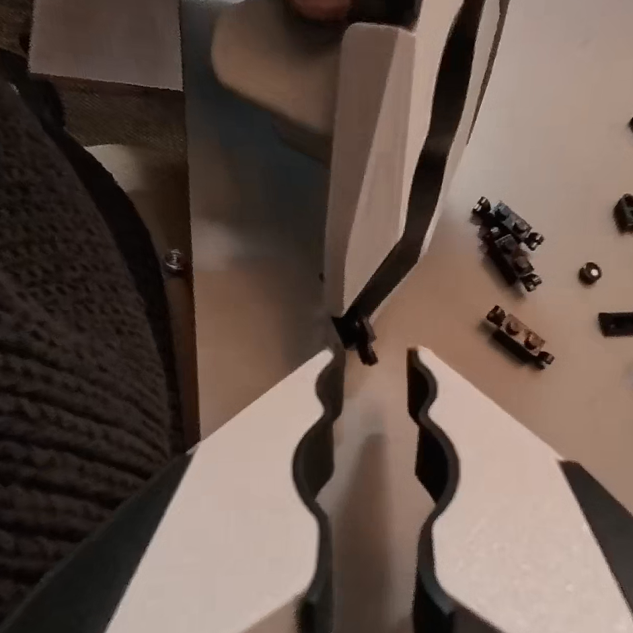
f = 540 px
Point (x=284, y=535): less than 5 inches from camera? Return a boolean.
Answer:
true
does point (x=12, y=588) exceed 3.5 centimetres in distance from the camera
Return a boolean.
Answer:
true
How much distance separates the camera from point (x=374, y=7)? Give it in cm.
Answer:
12.1 centimetres
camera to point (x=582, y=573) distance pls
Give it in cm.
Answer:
6.5 centimetres
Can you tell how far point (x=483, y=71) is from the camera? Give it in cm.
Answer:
17.4 centimetres
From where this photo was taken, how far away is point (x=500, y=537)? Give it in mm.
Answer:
72 millimetres
